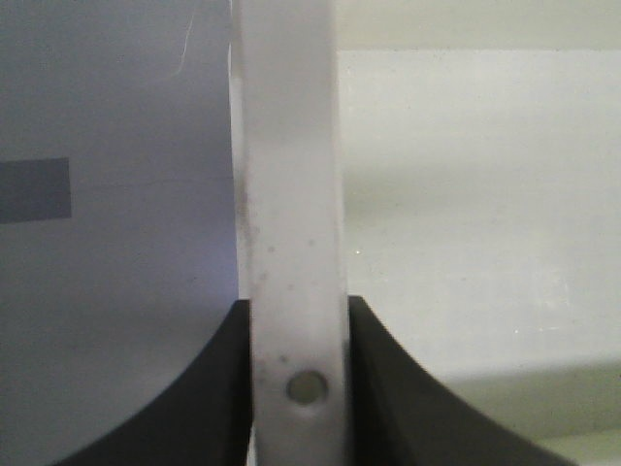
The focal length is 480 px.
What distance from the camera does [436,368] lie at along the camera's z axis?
0.287m

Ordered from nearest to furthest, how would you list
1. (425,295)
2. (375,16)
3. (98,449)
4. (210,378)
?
(98,449)
(210,378)
(375,16)
(425,295)

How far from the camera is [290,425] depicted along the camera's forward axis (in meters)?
0.083

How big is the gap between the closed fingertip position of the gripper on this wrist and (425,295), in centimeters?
18.9

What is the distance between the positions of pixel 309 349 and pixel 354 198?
0.210m

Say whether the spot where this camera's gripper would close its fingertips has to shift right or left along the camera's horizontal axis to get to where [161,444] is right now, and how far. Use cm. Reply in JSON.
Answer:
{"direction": "left", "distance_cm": 1.8}

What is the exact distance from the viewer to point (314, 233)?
87 mm

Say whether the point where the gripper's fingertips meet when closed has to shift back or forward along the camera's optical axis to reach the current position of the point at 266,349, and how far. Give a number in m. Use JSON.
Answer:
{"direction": "back", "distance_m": 0.037}

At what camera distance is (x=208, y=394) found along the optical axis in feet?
0.251

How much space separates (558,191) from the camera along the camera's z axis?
12.33 inches

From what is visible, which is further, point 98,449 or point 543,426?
point 543,426

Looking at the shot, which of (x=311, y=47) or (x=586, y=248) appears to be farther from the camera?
(x=586, y=248)

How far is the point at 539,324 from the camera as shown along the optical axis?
30.1cm

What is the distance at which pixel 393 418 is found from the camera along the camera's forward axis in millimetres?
70

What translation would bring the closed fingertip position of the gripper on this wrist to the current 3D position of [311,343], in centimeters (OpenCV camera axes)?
(0.2, -0.7, -3.6)

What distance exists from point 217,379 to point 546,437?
0.960 ft

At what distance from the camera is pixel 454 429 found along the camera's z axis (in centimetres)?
6.6

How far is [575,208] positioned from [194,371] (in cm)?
30.7

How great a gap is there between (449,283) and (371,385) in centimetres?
22.6

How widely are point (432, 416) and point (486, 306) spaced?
24.8 cm

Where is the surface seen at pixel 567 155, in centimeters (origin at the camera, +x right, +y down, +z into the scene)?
(17.4, -3.7, 31.4)

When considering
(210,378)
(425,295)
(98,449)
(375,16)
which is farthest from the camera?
(425,295)

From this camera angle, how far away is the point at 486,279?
29.9 cm

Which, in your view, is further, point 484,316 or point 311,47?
point 484,316

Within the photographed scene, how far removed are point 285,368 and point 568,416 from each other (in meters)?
0.293

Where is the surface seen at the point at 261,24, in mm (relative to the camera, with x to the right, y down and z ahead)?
(-7, -35, 90)

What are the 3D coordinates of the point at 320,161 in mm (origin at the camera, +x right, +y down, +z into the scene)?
(4, -9, 88)
